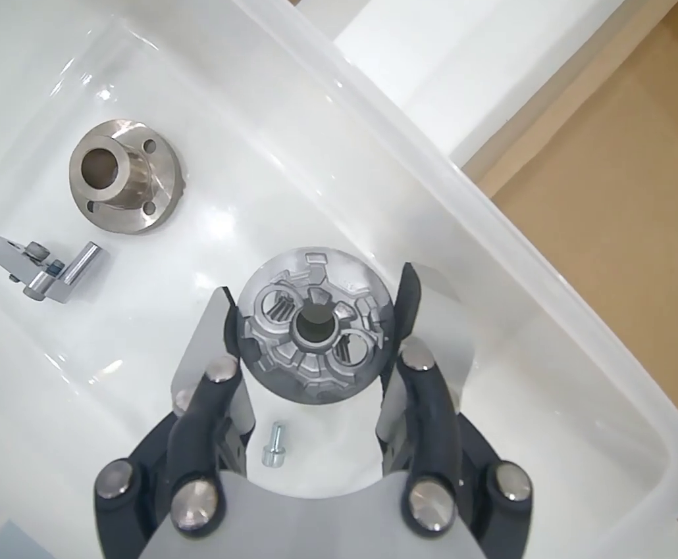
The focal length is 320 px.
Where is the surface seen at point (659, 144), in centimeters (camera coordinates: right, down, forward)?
(17.5, -7.3, 16.2)

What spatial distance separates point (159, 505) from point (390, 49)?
199 millimetres

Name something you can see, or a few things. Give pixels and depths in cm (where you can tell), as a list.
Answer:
- pin (45, 269): 14.5 cm
- round cast metal gear carrier (314, 331): 10.1 cm
- small bolt (275, 446): 17.5 cm
- steel flanged bushing (126, 173): 13.6 cm
- clear plastic bin (469, 210)

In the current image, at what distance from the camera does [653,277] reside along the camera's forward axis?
0.558 ft

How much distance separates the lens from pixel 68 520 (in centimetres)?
17.7

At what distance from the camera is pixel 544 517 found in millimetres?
191

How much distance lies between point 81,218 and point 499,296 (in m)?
0.227

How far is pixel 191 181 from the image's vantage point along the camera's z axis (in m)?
0.160

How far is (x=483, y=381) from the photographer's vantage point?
0.178m

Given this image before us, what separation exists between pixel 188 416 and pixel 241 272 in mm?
100

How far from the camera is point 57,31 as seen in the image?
14.4cm

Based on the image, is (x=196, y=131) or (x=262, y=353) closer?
(x=262, y=353)

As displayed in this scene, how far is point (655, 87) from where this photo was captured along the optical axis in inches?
6.24

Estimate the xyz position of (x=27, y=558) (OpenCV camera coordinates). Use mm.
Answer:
(-198, 179, 176)

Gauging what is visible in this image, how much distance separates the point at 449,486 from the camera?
0.062 metres

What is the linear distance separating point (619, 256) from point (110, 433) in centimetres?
29.8

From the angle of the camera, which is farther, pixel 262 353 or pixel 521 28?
pixel 521 28

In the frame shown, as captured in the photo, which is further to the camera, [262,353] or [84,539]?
[84,539]
